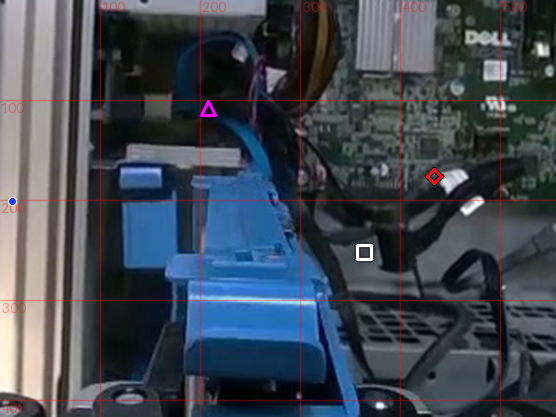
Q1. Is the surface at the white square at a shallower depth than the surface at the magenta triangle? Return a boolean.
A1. false

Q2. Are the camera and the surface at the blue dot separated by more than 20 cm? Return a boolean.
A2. true

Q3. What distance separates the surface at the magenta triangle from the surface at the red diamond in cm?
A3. 15.6 cm

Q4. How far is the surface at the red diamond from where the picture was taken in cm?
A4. 43.5 cm

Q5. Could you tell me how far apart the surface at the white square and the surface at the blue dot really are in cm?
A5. 21.3 cm

